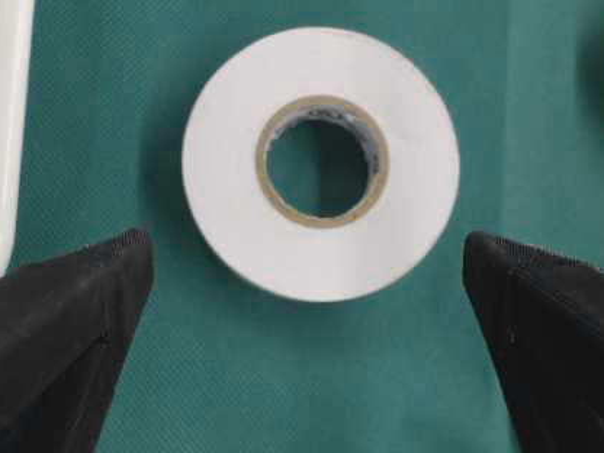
<question>0.5 meters — is the white roll seen at <421, 183> closer than that to the camera? Reply YES or NO.</question>
<answer>YES.</answer>
<question>Work out how far the spot at <394, 257> is from the camera's viewpoint. (in m)</question>
<answer>0.252</answer>
<question>Range to the spot at <280, 237> (m)?</question>
<answer>0.249</answer>
<question>Give the depth of the spot at <443, 179> relative to the camera. (in m)</question>
<answer>0.256</answer>
<question>Not the pixel distance, the real one: how far is the white roll seen at <421, 183> from the spot at <127, 381> (m)?</question>
<answer>0.099</answer>
<question>If I drew a straight line from the spot at <394, 257> to the spot at <445, 405>, how long would it be (m)?</question>
<answer>0.049</answer>
<question>I want to know how far the spot at <449, 280> is from the camera. (in m)</question>
<answer>0.272</answer>
